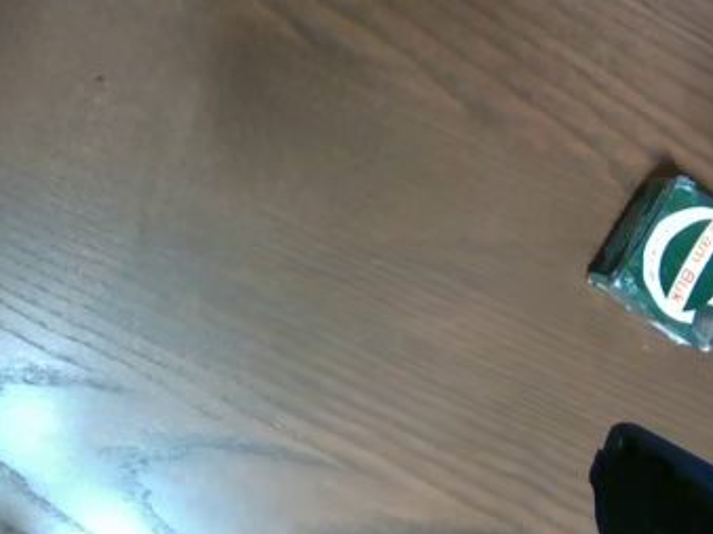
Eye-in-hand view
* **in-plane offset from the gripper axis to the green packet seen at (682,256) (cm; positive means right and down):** (+20.4, +8.5)
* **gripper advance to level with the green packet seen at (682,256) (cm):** 21.6
